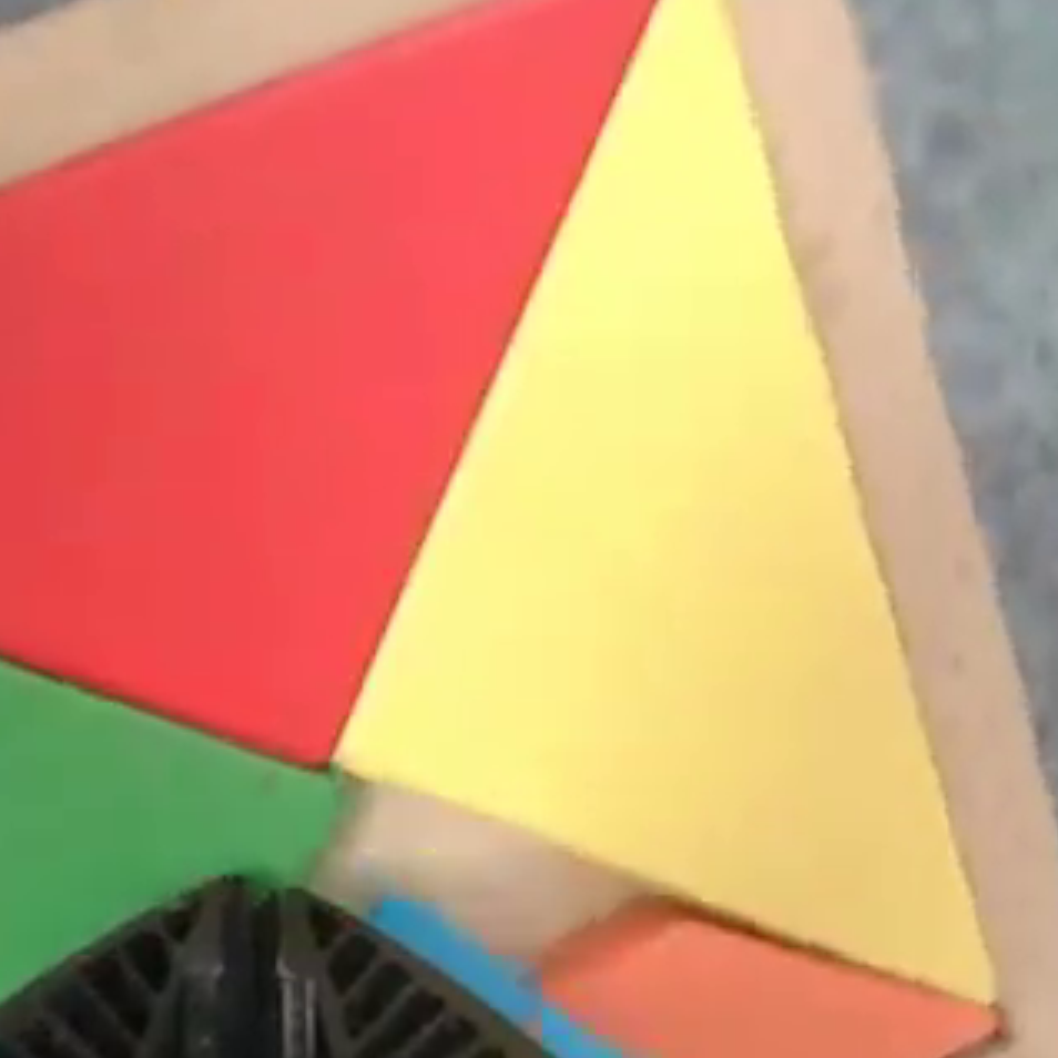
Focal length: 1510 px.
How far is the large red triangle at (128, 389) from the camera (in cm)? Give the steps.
Actual size ~ 4.7 cm
Edges: (46, 173), (264, 746)
Size in pixels = sqrt((264 - 46)**2 + (746 - 173)**2) = 613 px
Depth = focal length * actual size / size in pixels = 1510 * 4.7 / 613 = 11.6 cm
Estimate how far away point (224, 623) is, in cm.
12.0
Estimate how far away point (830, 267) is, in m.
0.123
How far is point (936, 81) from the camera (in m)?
0.129
